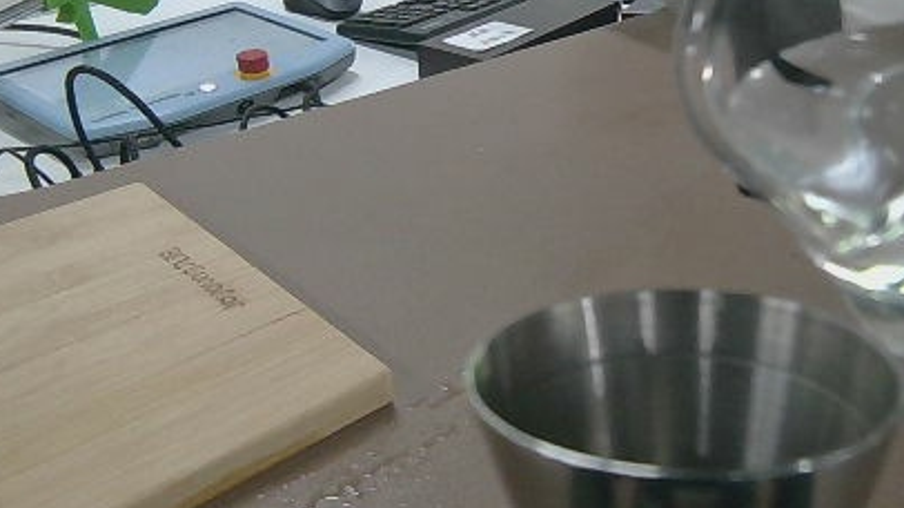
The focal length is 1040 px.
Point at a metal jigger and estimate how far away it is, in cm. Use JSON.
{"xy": [686, 437], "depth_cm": 13.2}
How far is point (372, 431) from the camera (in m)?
0.417
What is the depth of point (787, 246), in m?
0.556
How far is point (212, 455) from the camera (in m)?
0.378
